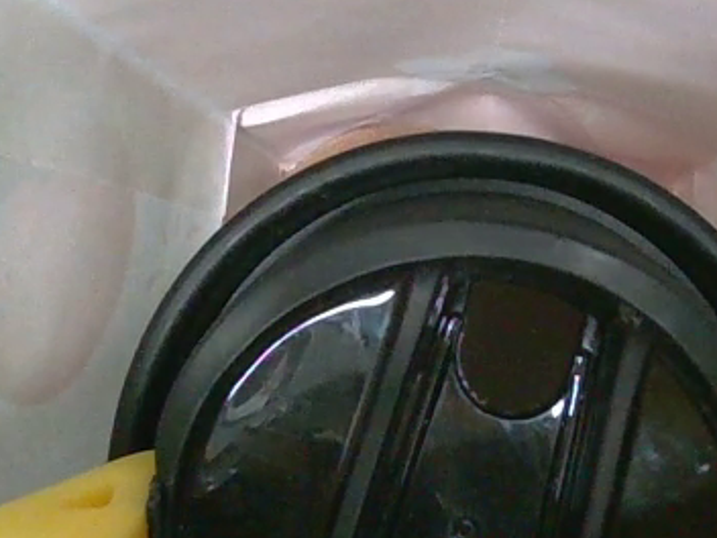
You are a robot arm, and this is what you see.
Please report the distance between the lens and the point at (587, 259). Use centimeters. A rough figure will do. The point at (587, 259) sits about 8 cm away.
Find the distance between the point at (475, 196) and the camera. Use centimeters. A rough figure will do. Around 9 cm.
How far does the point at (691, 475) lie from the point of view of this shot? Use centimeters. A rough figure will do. Its depth is about 8 cm.
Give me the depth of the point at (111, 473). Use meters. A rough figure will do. That's 0.09 m.
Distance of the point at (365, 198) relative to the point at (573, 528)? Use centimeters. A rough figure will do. roughly 4 cm
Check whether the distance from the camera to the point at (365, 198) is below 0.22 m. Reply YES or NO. YES.
